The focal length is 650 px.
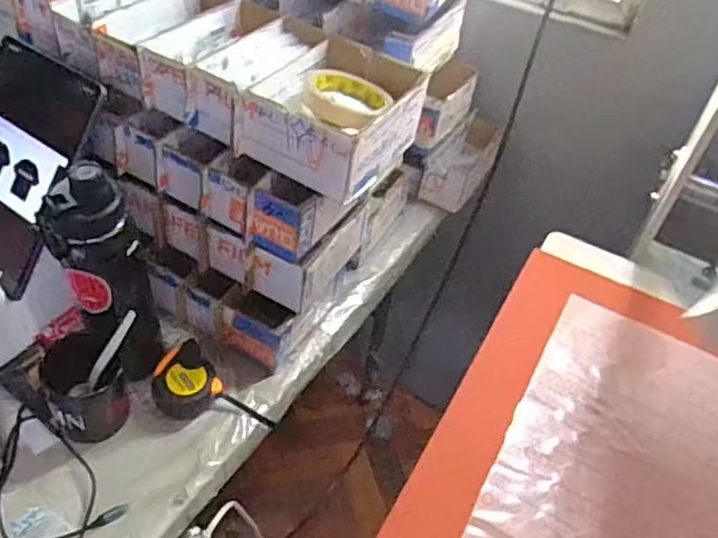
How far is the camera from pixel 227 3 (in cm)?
75.5

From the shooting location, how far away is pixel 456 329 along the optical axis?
1.262 m

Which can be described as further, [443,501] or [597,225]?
[597,225]

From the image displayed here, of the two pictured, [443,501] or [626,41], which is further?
[626,41]

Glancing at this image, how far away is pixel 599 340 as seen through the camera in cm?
69.3

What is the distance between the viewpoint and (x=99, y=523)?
24.58 inches

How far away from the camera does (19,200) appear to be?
2.277 ft

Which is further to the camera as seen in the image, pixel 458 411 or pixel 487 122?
pixel 487 122

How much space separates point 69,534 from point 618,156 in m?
0.911

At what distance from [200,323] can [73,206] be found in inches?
9.90

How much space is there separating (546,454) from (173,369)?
394 millimetres

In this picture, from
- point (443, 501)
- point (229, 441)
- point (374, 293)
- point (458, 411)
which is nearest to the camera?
point (443, 501)

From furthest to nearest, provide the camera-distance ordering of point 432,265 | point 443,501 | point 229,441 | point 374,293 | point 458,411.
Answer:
point 432,265
point 374,293
point 229,441
point 458,411
point 443,501

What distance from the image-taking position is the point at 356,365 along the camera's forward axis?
1.690 meters

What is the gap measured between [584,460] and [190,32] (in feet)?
1.959

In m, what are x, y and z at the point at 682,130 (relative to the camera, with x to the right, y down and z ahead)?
(0.458, -0.197, 0.963)

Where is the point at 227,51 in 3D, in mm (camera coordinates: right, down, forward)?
(-142, -233, 691)

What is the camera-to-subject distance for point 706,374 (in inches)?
26.79

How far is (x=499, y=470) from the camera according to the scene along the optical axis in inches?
22.74

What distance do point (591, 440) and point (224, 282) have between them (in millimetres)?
444

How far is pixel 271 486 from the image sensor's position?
1428 millimetres

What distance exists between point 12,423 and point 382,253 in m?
0.524

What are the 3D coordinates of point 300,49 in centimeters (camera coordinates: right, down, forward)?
(-6.4, -24.0, 71.0)
